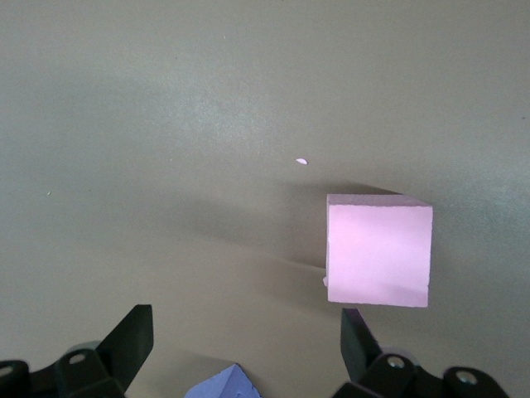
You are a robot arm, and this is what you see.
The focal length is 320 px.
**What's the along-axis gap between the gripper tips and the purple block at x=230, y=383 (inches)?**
Roughly 3.7 in ahead of the tips.

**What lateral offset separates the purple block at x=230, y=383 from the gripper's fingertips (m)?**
0.021 m to the left, roughly.

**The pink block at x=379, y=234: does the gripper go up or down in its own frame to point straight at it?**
It's up in the gripper's frame.

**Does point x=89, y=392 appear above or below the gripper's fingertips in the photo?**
In the photo, point x=89, y=392 is below the gripper's fingertips.

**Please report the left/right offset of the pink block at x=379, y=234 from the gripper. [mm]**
Probably 77 mm to the right.

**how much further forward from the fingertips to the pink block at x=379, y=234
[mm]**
About 29 mm along the axis.

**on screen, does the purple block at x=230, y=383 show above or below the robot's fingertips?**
The purple block at x=230, y=383 appears below the robot's fingertips in the camera image.

